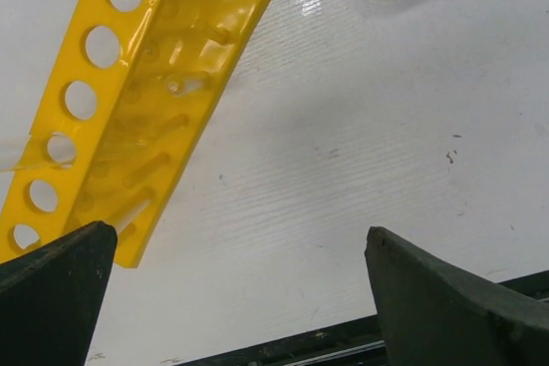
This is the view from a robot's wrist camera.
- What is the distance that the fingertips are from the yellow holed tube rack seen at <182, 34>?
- The fingertips are 19.2 centimetres from the yellow holed tube rack seen at <182, 34>.
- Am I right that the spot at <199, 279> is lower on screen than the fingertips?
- Yes.
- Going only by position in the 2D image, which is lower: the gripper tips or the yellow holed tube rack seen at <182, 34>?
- In the 2D image, the gripper tips appear lower than the yellow holed tube rack seen at <182, 34>.
